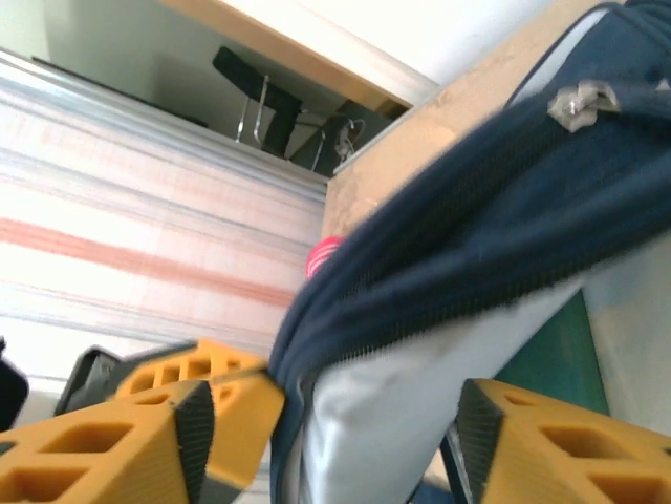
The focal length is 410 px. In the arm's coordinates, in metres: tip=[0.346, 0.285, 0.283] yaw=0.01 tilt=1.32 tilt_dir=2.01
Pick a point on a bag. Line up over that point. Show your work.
Bag: pixel (451, 277)
Where the gripper would land: right of the picture
Offset right in the picture ≈ 0.019 m (measured in the arm's xy plane; from this camera angle, the point appears left of the landing spot)
Offset up in the picture ≈ 0.029 m
Picture right, in the arm's axes = (cos(yaw), sin(yaw)) = (cos(0.01), sin(0.01)) = (1.000, 0.010)
Picture up, in the arm's axes = (-sin(yaw), cos(yaw)) = (-0.010, 1.000)
Move = offset right × picture right + offset up × picture up = 0.019 × (1.000, 0.010) + 0.029 × (-0.010, 1.000) = (0.019, 0.029) m
Goal = tip + move = (0.346, 0.285) + (0.019, 0.029) = (0.365, 0.314) m
Distance to move = √(0.019² + 0.029²) = 0.035 m
Lined up before the move (within 0.02 m)? 0.035 ≥ 0.02, so no
